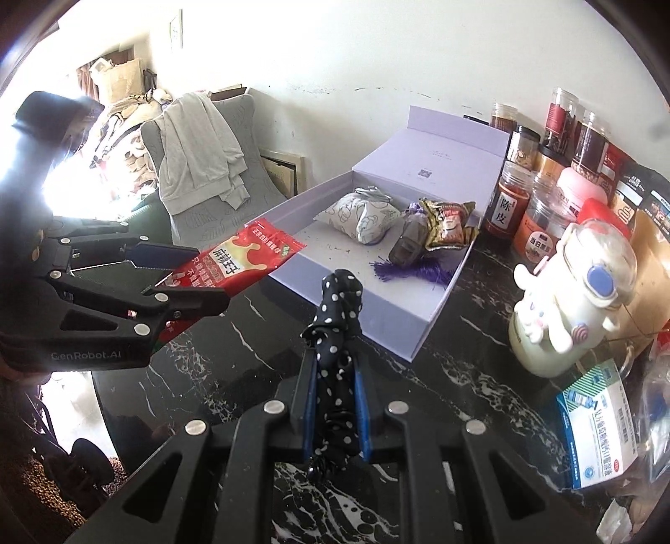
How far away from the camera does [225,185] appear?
0.807 metres

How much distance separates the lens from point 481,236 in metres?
0.379

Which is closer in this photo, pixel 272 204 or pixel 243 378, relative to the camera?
pixel 243 378

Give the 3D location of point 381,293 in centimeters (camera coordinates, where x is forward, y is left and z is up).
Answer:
(28.4, -5.3, -0.4)

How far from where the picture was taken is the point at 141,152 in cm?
129.5

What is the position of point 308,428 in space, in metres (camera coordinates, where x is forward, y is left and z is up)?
(0.070, 0.007, -0.042)

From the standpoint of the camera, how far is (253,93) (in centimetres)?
83.4

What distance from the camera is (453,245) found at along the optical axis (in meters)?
0.273

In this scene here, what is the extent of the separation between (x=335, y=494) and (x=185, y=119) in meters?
1.016

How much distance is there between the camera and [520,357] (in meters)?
0.209

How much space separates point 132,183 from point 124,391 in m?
1.875

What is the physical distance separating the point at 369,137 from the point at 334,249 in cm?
51.2

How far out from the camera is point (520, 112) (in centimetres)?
33.7

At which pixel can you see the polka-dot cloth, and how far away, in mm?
[337,335], 112 mm

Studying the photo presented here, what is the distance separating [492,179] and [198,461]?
48.3cm

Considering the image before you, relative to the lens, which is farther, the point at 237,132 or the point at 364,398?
the point at 237,132

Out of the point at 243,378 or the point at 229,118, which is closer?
the point at 243,378

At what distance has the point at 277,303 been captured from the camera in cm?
27.6
